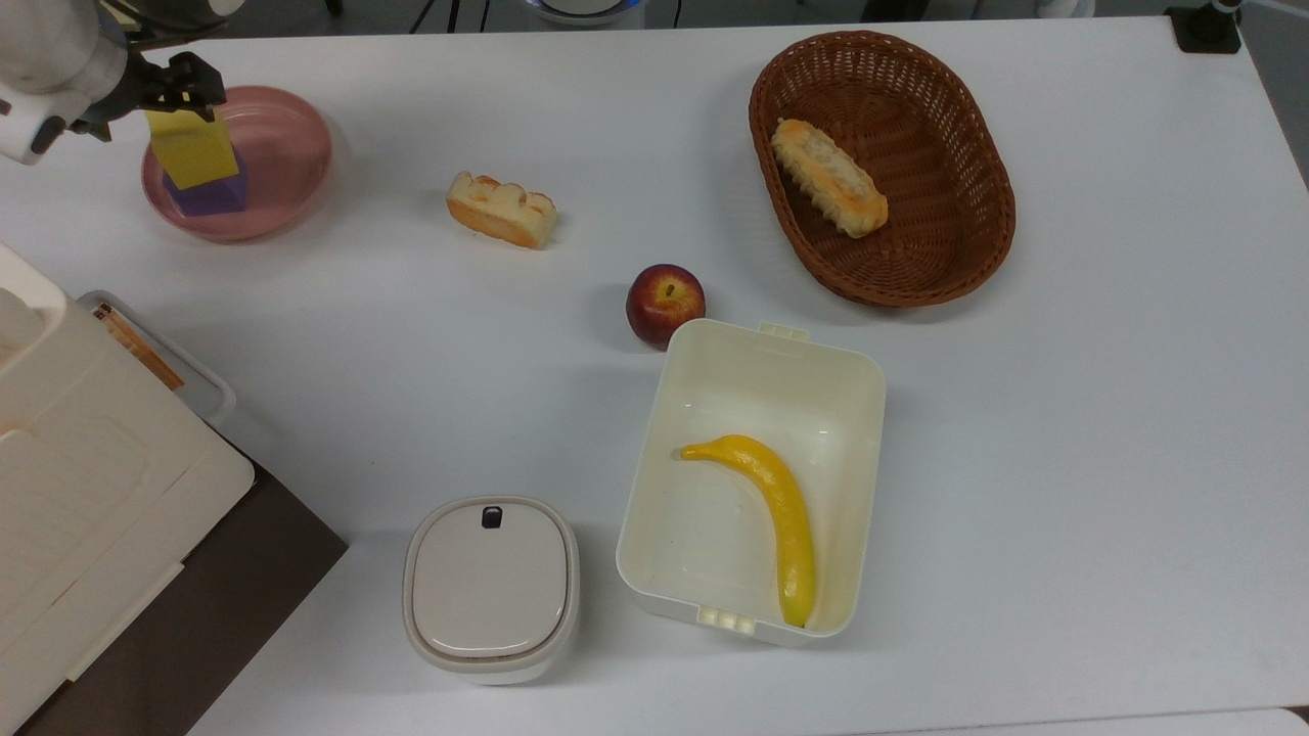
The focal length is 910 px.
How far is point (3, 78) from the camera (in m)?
0.613
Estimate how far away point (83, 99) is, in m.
0.657
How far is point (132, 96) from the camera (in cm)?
71.5
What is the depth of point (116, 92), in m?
0.692
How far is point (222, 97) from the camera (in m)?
0.795
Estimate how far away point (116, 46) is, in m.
0.659
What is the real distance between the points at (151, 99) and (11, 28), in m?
0.213
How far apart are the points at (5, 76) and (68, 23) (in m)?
0.059
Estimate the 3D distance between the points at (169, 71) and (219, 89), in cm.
5.3
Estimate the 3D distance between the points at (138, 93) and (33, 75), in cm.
11.3
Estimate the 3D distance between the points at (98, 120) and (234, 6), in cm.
19.9
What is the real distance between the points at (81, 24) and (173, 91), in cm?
16.8
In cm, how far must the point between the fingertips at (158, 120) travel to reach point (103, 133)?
4.6
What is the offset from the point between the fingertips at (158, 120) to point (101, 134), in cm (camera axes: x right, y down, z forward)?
-3.8, 1.9, -2.2
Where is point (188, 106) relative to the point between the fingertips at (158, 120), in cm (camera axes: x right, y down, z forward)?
5.1, 0.1, -4.5
